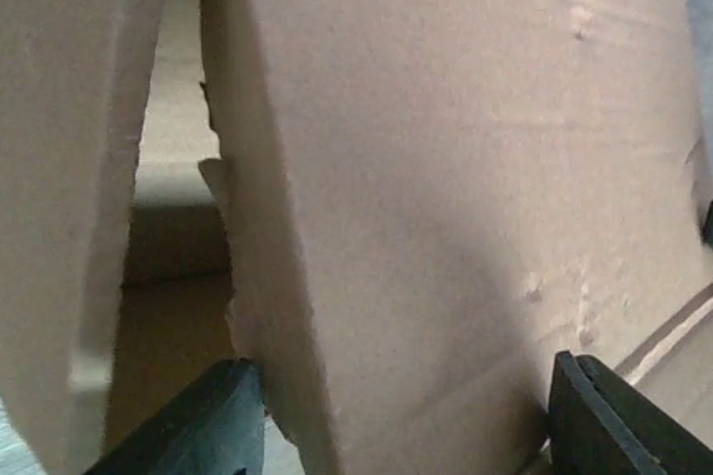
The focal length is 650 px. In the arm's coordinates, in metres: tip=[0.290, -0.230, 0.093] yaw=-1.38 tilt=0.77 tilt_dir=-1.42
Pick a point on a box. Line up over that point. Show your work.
Box: pixel (459, 174)
Spot straight below the gripper: (406, 394)
Error right in the picture: about 0.016 m
Error up in the picture: about 0.029 m
Picture right, in the arm's axes = (cos(yaw), sin(yaw)) = (cos(-1.38), sin(-1.38)) = (0.190, -0.982)
Picture up, in the arm's axes = (-sin(yaw), cos(yaw)) = (0.982, 0.190)
Move = error right * picture right + error up * picture up = 0.016 * (0.190, -0.982) + 0.029 * (0.982, 0.190) = (0.032, -0.010) m
New position = tip + move = (0.290, -0.230) + (0.032, -0.010) = (0.322, -0.240) m
Length of the move = sqrt(0.032^2 + (-0.010)^2) = 0.034 m
Lined up before moving (within 0.02 m)? 0.034 >= 0.02, so no
